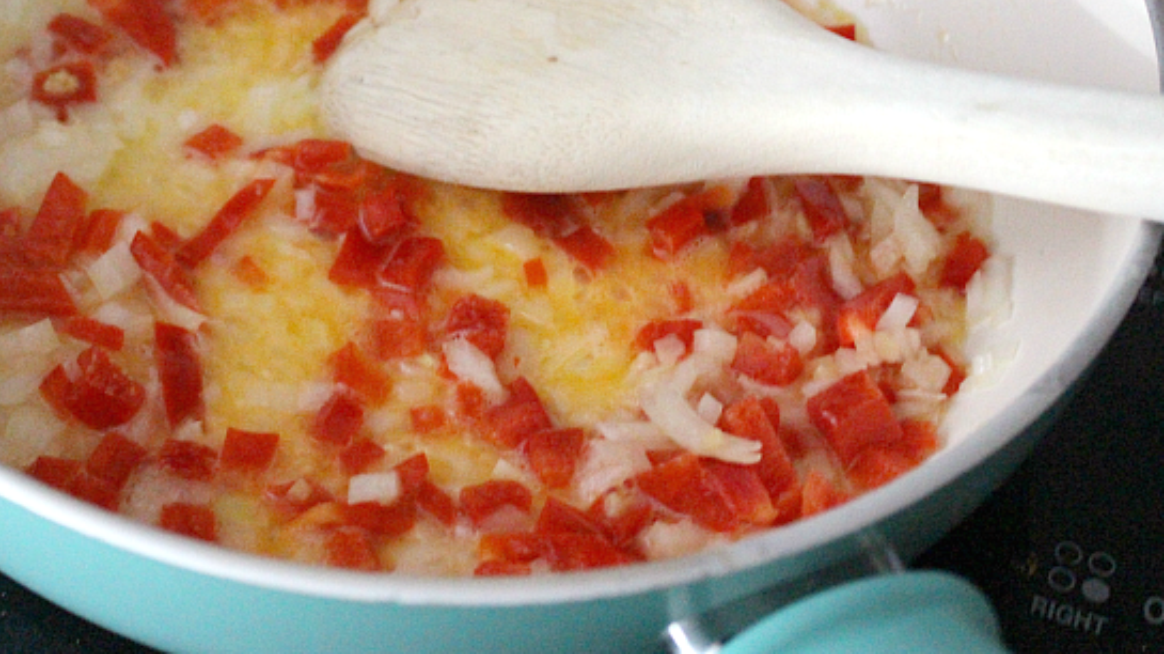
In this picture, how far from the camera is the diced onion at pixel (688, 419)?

about 31.2 cm

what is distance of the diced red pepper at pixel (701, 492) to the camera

about 30.4 cm

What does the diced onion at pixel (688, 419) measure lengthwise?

about 1.9 cm

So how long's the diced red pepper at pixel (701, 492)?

about 1.9 cm

